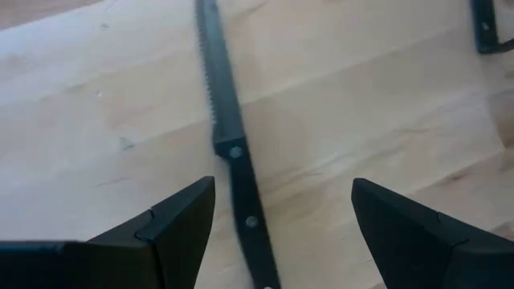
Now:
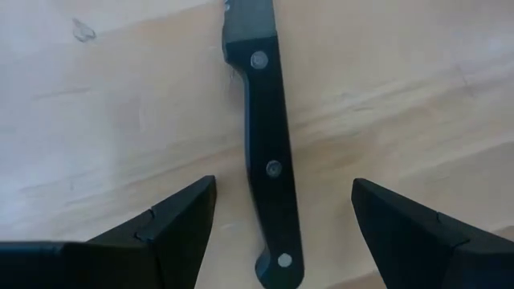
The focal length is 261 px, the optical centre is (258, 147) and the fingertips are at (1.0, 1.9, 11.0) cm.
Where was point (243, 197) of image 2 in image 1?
[233, 245]
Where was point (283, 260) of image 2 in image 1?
out of view
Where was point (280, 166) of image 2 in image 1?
[256, 220]
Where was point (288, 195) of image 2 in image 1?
[264, 242]
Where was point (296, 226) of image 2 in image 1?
[272, 268]
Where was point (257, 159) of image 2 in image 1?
[240, 218]
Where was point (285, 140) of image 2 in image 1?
[257, 202]
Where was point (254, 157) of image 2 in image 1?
[238, 215]
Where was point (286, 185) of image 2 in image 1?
[261, 234]
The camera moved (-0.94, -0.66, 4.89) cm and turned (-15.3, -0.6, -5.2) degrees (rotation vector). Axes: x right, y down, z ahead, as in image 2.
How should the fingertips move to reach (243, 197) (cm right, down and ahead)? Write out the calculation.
Match in image 1: (233, 245)
Lens distortion: small
With the camera's turn undone = (233, 245) rotated by (15.3, 0.6, 5.2) degrees = (232, 169)
Parallax in y = 169 - 197 = -28 px
Pixels from centre = 169 - 147 = 22 px
Depth = (focal length * move down - pixels from centre * move ahead) / parallax = (261 * (-0.66) - 22 * 4.89) / (-28) = (-172.26 - 107.58) / (-28) = -279.84 / (-28) = 10.0 cm
Right of the camera = (x - centre x) * depth / focal length = (243 - 258) * 10.0 / 261 = -0.6 cm
Down from the camera = (y - centre y) * depth / focal length = (197 - 147) * 10.0 / 261 = 1.9 cm
From the fingertips = (right, down, depth) - fingertips = (-0.6, 1.9, 10.0) - (1.0, 1.9, 11.0) = (-1.6, 0.0, -1.0) cm
Between the fingers? yes
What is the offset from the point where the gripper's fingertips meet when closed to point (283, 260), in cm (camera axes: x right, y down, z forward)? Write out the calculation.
Match in image 1: out of view, so can't triangulate
Estimated depth ≈ 10.2 cm
Right of the camera = (x - centre x) * depth / focal length = (283 - 258) * 10.2 / 261 = 1.0 cm
Down from the camera = (y - centre y) * depth / focal length = (260 - 147) * 10.2 / 261 = 4.4 cm
From the fingertips = (right, down, depth) - fingertips = (1.0, 4.4, 10.2) - (1.0, 1.9, 11.0) = (0.0, 2.5, -0.8) cm
Between the fingers? no
